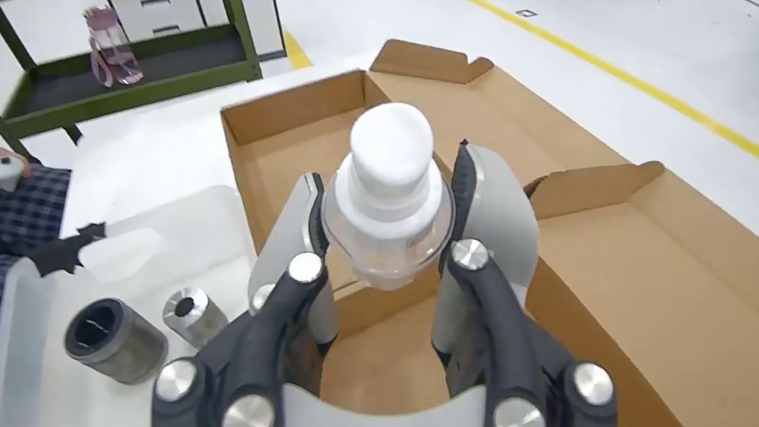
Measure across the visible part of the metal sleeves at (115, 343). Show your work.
Physical span ≈ 5.3 cm
Opposite edges: (100, 372), (134, 311)
Apparent span = √((134 - 100)² + (372 - 311)²) = 70 px
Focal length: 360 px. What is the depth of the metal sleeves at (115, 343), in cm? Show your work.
Distance from the camera = focal length × physical span / apparent span = 360 × 5.3 / 70 = 27.3 cm
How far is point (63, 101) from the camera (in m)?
1.00
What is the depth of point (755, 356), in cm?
28.3
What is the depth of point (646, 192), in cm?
43.0
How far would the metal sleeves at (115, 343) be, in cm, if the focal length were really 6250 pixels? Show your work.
Distance from the camera = focal length × physical span / apparent span = 6250 × 5.3 / 70 = 473.2 cm
